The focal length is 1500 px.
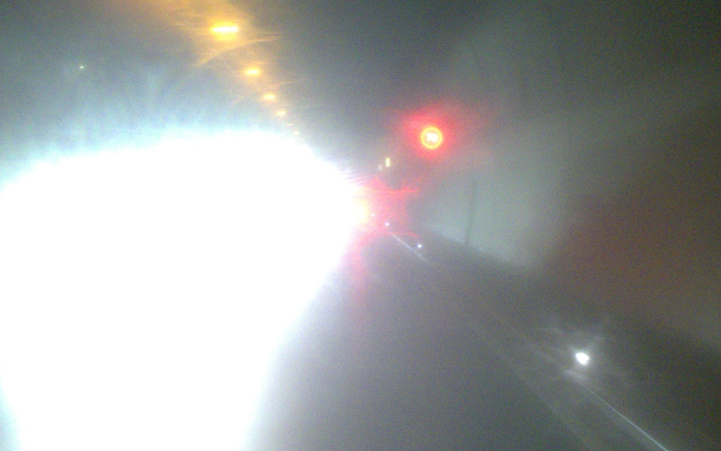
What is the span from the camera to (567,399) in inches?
427

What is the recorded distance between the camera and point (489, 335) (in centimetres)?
1572

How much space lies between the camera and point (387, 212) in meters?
35.0

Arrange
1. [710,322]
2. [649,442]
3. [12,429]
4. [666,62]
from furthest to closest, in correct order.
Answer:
[666,62] → [710,322] → [12,429] → [649,442]

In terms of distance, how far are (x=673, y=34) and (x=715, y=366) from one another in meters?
4.07

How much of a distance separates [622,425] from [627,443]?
0.70 metres

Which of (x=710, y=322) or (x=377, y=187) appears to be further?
(x=377, y=187)

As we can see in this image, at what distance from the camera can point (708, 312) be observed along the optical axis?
41.2ft

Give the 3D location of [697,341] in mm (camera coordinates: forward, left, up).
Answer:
(13257, -2977, -1015)

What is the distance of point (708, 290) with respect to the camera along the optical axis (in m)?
13.1

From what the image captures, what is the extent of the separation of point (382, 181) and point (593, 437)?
2575 centimetres

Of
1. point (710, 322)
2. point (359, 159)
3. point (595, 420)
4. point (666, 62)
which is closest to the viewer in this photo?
point (595, 420)

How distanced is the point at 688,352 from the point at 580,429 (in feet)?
11.5

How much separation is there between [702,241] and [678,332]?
3.31 ft

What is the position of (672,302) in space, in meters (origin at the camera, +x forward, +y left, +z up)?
(14.04, -2.92, -0.71)

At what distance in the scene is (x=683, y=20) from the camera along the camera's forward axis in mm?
14173

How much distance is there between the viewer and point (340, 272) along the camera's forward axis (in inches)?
1378

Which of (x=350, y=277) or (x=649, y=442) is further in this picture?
(x=350, y=277)

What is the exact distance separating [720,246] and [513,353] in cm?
213

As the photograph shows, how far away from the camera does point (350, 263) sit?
34922mm

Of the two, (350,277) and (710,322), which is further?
(350,277)

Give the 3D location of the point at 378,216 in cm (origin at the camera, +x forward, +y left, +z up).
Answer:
(3484, -42, 21)

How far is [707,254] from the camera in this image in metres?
13.1
